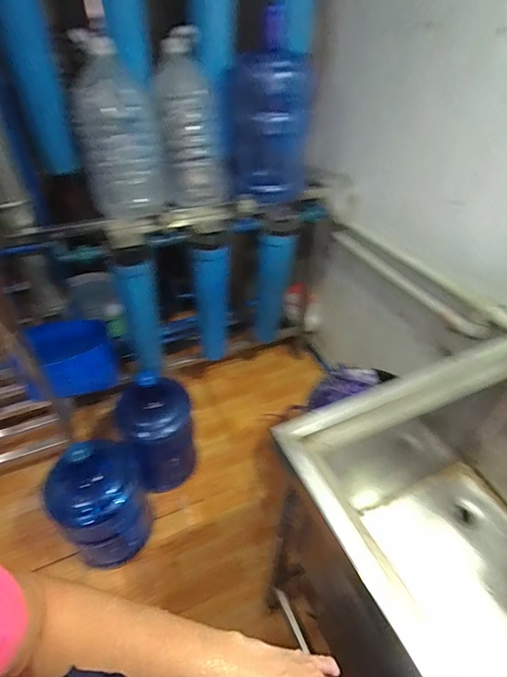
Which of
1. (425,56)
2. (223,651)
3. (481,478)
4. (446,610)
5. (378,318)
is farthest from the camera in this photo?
(378,318)

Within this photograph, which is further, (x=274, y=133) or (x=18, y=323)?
(x=18, y=323)

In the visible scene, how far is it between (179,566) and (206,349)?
3.336ft

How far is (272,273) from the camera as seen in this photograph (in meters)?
1.83

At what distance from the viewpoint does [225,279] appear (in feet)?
6.25

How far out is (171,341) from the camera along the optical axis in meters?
1.94

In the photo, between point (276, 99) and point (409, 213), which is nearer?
point (276, 99)

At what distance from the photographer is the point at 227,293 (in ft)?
6.49

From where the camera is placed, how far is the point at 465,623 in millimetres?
790

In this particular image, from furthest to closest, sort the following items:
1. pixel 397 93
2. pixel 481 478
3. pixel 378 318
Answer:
pixel 378 318, pixel 397 93, pixel 481 478

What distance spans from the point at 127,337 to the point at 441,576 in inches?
63.47

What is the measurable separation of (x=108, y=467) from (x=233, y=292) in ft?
3.56

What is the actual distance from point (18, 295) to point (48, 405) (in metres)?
0.98

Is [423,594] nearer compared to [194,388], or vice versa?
[423,594]

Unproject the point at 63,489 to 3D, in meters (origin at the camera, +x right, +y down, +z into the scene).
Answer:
(-0.526, 0.419, 1.066)

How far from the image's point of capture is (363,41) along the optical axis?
1.37 metres

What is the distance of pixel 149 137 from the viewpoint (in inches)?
41.50

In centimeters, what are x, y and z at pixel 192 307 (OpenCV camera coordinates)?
(-33.2, -17.1, 209.3)

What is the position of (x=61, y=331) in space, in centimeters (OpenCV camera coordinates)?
(-77.7, -3.0, 155.7)

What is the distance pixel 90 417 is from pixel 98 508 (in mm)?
768

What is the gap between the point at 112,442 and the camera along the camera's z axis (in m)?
1.21

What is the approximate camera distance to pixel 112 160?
1064 mm

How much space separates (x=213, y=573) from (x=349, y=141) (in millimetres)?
1594
